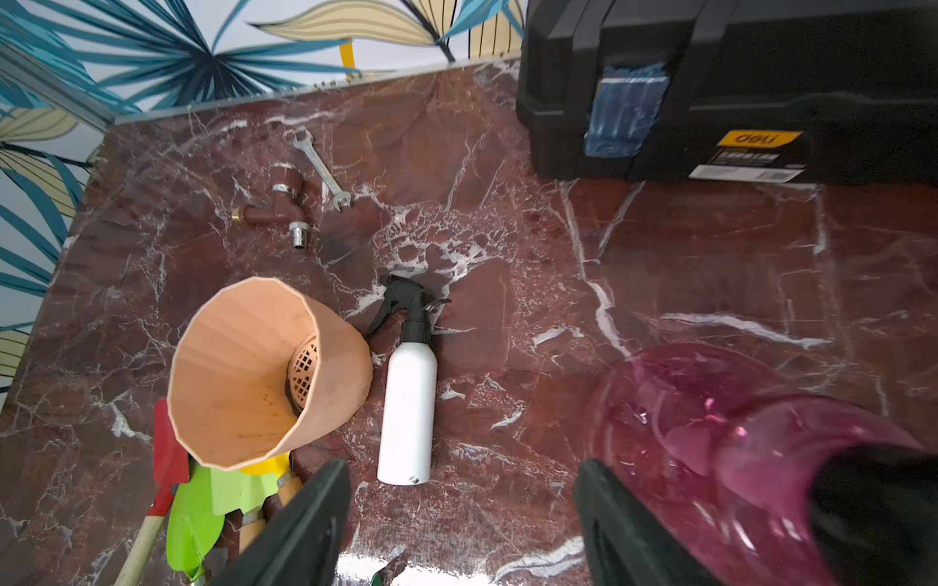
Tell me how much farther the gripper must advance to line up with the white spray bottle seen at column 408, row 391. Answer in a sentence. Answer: In the gripper's forward direction, the gap from the tips to the white spray bottle seen at column 408, row 391 measures 170 millimetres.
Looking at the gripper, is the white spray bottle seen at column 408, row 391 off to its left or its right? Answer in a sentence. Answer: From the hand's current position, the white spray bottle seen at column 408, row 391 is to the left.
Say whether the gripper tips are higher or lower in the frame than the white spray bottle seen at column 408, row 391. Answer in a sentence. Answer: The gripper tips are lower in the frame.
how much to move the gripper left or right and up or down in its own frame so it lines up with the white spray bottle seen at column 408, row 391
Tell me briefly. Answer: Move the gripper 50 millimetres left and 129 millimetres down.
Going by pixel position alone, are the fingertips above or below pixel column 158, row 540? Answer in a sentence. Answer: In the image, the fingertips are above pixel column 158, row 540.
